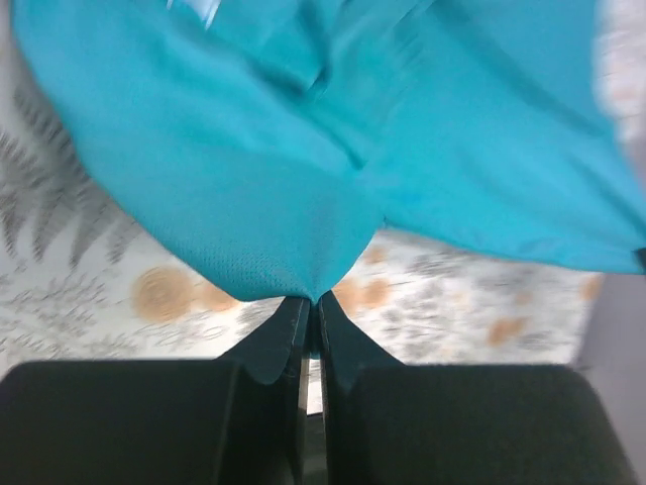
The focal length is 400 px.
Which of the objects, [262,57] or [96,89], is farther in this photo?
[262,57]

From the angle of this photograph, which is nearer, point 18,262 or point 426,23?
point 18,262

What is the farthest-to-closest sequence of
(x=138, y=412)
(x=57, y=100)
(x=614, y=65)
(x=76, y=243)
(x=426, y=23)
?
(x=614, y=65)
(x=426, y=23)
(x=76, y=243)
(x=57, y=100)
(x=138, y=412)

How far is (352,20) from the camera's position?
28.2 centimetres

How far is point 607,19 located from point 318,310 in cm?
55.7

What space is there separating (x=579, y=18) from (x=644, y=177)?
309mm

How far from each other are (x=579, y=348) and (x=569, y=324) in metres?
0.071

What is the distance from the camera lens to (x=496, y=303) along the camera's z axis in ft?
1.554

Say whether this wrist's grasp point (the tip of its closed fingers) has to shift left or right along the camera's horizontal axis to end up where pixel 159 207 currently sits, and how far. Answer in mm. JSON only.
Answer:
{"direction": "left", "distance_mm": 81}

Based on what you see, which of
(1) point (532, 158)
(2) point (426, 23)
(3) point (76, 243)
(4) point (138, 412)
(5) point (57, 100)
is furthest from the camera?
(1) point (532, 158)

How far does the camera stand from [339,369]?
7.3cm

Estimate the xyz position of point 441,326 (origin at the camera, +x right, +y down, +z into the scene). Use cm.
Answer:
(13.7, 8.7, 42.9)

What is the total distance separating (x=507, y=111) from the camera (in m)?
0.381

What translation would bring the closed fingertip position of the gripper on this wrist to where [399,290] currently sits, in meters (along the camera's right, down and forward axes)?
(0.082, 0.025, 0.232)

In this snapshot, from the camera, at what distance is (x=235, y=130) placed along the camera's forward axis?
0.246 metres

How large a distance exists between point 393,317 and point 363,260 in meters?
0.076

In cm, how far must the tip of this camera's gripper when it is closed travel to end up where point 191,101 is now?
15.2

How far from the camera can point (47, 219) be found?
0.222 metres

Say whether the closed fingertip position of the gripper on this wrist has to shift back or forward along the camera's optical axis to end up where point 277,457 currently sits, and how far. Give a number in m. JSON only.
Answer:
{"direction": "back", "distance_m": 0.090}

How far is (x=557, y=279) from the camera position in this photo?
0.537 meters

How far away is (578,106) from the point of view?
42.2 cm

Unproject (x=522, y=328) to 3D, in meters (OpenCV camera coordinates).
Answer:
(0.273, 0.109, 0.518)

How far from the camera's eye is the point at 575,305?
0.584 metres

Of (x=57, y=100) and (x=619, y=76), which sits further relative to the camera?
(x=619, y=76)

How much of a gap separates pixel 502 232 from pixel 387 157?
147 mm

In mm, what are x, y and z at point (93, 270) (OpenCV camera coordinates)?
(-136, 15, 241)

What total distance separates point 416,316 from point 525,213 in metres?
0.146
